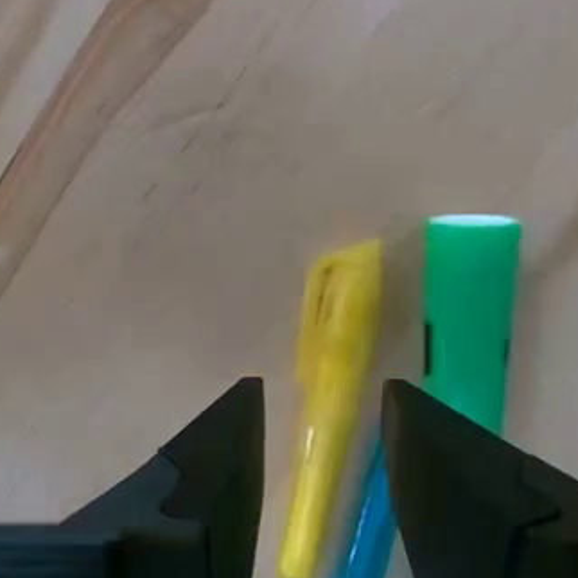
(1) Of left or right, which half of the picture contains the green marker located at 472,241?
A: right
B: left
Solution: A: right
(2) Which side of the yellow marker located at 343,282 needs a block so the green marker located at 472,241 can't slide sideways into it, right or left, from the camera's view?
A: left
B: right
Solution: B: right
